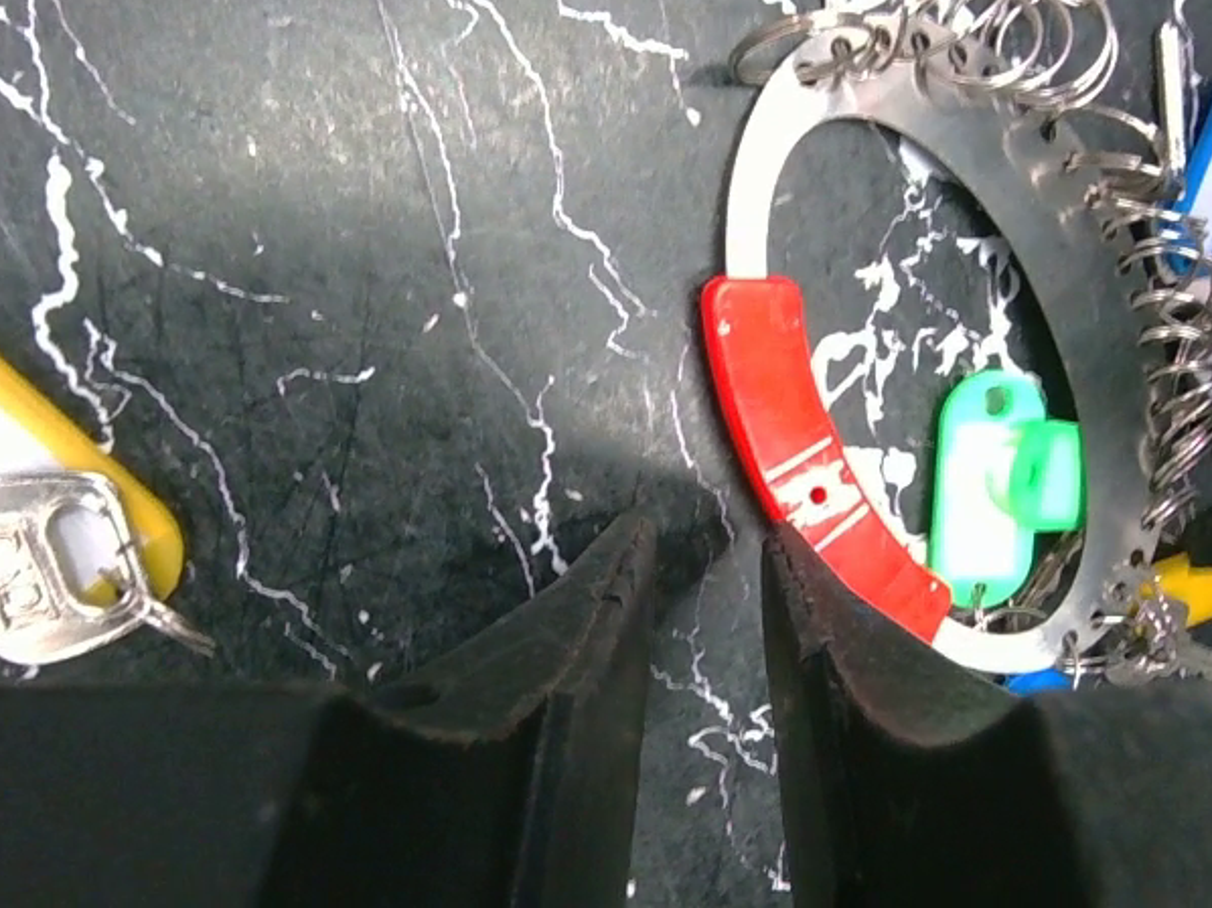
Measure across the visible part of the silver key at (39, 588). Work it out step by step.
Actual size ≈ 2.5 cm
Opposite edges: (31, 473), (45, 663)
Size in the image = √((45 - 31)² + (663 - 473)²) = 191 px
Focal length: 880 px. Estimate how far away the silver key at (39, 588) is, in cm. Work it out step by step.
Distance = focal length × actual size / size in the image = 880 × 2.5 / 191 = 11.5 cm
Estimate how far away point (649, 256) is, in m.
0.14
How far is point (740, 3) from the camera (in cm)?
14.1
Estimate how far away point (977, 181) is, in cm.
16.6
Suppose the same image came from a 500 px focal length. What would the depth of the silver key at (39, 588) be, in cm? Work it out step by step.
Distance = focal length × actual size / size in the image = 500 × 2.5 / 191 = 6.5 cm
